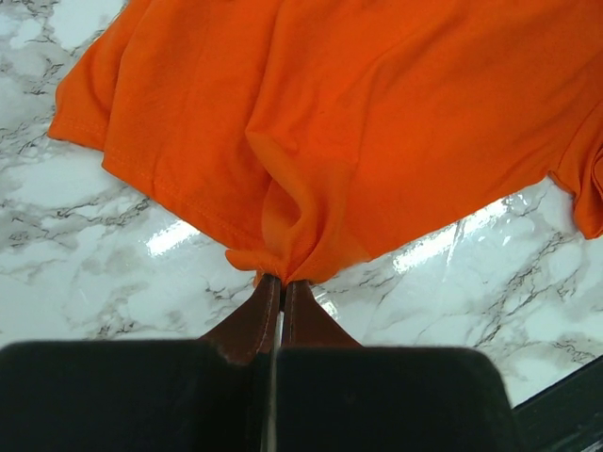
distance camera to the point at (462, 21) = 30cm
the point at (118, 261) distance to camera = 29cm
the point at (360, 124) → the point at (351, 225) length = 8cm
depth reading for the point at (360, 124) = 29cm
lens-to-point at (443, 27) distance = 29cm
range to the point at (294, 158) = 29cm
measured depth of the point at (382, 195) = 30cm
